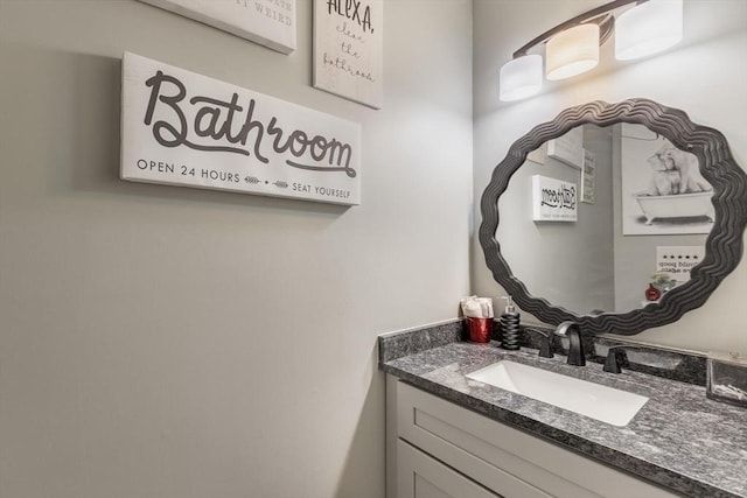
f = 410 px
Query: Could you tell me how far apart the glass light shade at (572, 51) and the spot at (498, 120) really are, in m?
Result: 0.302 m
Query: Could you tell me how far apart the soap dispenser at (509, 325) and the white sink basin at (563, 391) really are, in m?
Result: 0.251 m
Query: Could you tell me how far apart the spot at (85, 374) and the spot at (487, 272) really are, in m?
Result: 1.110 m
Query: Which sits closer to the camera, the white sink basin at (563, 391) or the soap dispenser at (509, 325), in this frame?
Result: the white sink basin
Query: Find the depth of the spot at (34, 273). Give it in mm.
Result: 698 mm
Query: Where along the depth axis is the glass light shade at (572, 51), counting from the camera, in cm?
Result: 110.0 cm
